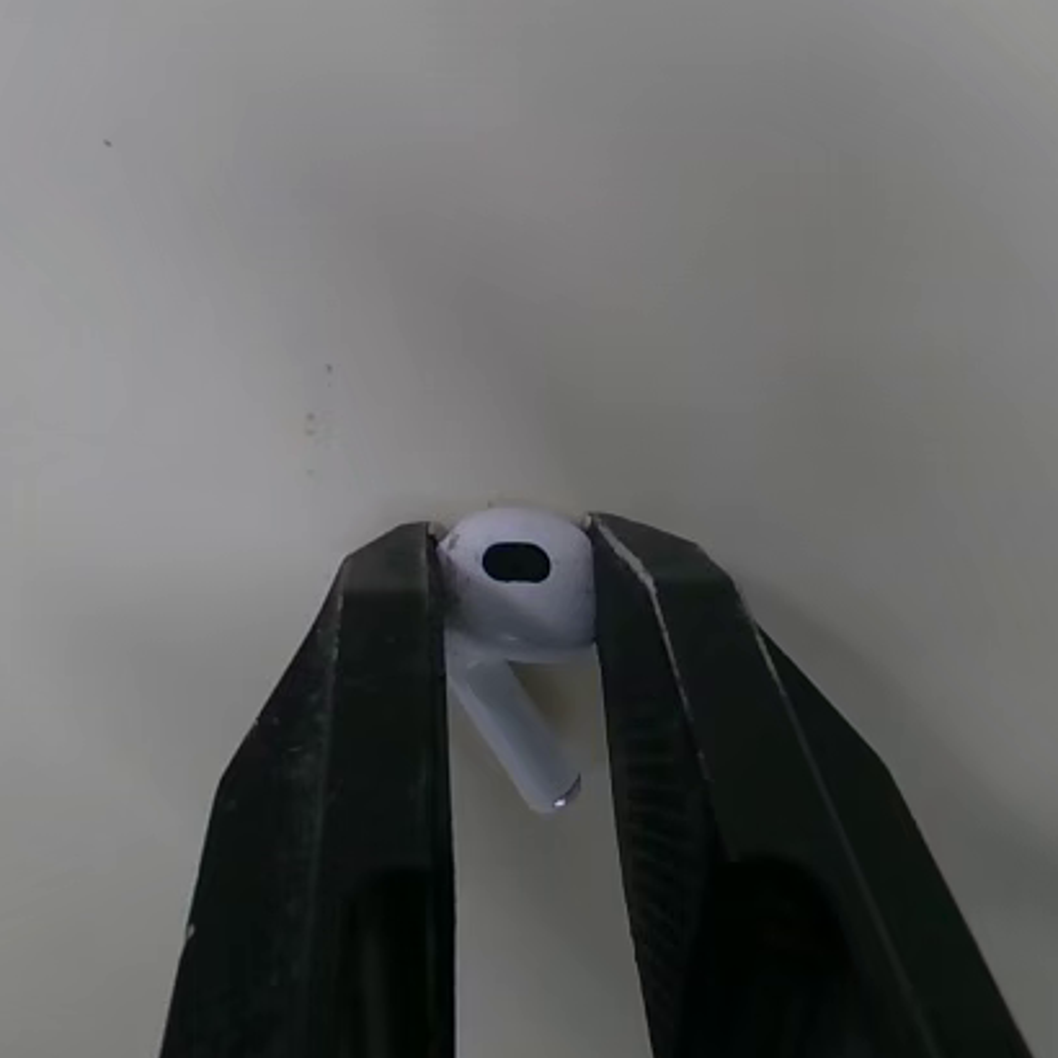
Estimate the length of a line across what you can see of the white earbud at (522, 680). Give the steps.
Actual span ≈ 3.1 cm
Edge pixels: (513, 508), (529, 804)
Span in the image = √((529 − 513)² + (804 − 508)²) = 296 px
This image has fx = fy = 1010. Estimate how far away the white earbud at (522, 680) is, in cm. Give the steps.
Depth = focal length × actual span / span in the image = 1010 × 3.1 / 296 = 10.6 cm
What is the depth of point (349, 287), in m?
0.107
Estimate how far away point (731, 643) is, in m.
0.073
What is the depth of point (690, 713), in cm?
6.7
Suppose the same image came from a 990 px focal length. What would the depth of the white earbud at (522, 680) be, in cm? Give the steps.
Depth = focal length × actual span / span in the image = 990 × 3.1 / 296 = 10.4 cm
